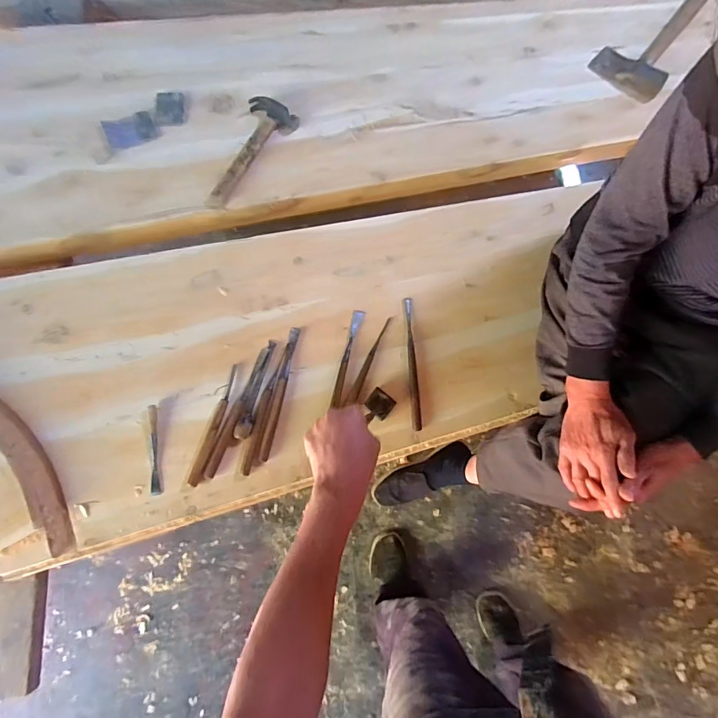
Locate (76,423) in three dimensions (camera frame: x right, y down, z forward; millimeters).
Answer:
(-519, 118, 808)

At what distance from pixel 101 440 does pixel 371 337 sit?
1.759 feet

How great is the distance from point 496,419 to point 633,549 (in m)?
0.938

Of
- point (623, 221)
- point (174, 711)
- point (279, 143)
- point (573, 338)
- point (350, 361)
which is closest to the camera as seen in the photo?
point (623, 221)

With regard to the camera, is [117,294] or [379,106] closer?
[117,294]

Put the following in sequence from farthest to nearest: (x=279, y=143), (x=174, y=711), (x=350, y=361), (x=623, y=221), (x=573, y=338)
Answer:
(x=174, y=711), (x=279, y=143), (x=350, y=361), (x=573, y=338), (x=623, y=221)

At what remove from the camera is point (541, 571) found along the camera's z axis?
1.373 meters

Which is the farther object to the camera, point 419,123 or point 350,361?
point 419,123

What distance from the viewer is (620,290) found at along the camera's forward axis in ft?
2.128

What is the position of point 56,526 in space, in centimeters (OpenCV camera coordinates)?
(-55.9, 30.9, 81.1)

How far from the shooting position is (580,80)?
102.1 centimetres

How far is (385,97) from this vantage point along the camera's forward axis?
1010 mm

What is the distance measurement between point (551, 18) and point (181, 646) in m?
1.971

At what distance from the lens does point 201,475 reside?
0.793 meters

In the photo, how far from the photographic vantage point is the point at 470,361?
0.871 m

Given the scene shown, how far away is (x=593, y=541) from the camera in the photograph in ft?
4.578

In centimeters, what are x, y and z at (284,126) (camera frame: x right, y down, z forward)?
(-16.2, -50.5, 95.5)

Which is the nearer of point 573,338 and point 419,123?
point 573,338

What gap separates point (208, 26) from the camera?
1.054 metres

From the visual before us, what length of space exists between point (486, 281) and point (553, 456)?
36.4 centimetres

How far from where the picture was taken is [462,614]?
1392mm

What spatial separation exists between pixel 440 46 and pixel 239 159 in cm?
55.3

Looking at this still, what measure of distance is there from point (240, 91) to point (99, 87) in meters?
0.343
